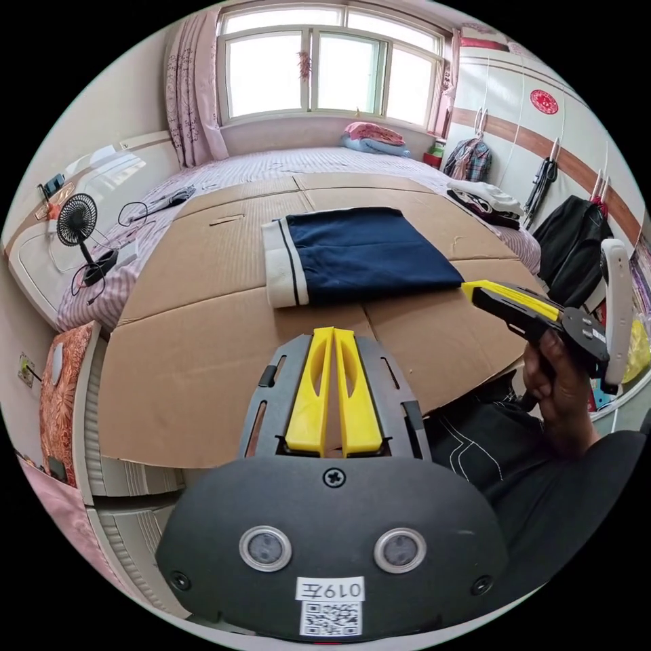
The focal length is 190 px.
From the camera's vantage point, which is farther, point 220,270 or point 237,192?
point 237,192

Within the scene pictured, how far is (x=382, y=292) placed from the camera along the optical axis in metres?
0.300

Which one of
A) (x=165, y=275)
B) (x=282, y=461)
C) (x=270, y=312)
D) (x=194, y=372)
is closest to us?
(x=282, y=461)

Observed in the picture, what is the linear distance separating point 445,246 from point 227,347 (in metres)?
0.561

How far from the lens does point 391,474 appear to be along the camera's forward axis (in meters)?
0.046

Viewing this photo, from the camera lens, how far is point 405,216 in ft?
1.705

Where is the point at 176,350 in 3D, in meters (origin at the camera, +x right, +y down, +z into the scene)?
(-0.245, 0.033, 0.249)

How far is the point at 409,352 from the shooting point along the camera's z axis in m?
0.268

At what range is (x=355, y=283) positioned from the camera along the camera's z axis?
29.0 cm

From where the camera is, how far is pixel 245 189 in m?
0.657

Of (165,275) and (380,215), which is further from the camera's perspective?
(380,215)

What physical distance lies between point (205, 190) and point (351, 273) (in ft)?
3.789

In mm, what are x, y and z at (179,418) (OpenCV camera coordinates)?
(-203, 120, 195)

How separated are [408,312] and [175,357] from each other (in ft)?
1.275

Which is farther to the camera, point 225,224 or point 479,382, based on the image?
point 225,224

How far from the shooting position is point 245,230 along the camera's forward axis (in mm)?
443

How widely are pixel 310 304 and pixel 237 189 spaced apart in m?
0.790

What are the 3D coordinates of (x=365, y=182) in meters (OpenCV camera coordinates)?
(0.172, -0.686, 0.724)

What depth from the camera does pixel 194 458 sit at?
0.560 ft

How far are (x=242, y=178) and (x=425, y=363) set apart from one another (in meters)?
1.318

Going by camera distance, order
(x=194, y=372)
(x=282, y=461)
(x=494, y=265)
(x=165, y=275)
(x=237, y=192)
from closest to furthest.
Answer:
1. (x=282, y=461)
2. (x=194, y=372)
3. (x=165, y=275)
4. (x=494, y=265)
5. (x=237, y=192)

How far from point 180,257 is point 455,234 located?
0.801m

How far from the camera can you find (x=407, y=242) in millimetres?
381
